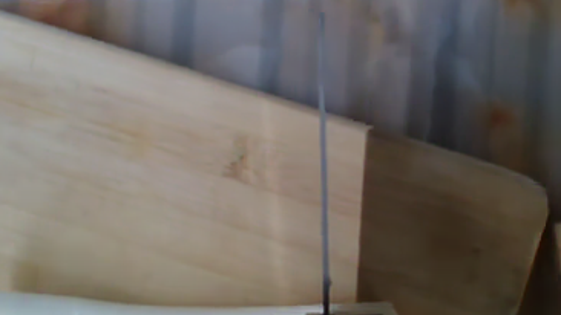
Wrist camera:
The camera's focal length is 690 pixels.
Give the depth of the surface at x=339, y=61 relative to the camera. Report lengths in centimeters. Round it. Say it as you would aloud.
Thirty centimetres.
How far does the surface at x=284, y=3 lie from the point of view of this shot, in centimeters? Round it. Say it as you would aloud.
Thirty-one centimetres.
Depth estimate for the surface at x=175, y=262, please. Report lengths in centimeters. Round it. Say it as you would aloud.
Twenty-eight centimetres.
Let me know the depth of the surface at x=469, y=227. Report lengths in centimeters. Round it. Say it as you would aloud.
Twenty-eight centimetres.
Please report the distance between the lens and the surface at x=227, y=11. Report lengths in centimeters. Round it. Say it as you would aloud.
Thirty-one centimetres.
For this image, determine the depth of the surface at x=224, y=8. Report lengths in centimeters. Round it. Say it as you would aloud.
Thirty-one centimetres.
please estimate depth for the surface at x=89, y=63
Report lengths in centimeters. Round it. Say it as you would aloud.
Twenty-eight centimetres.
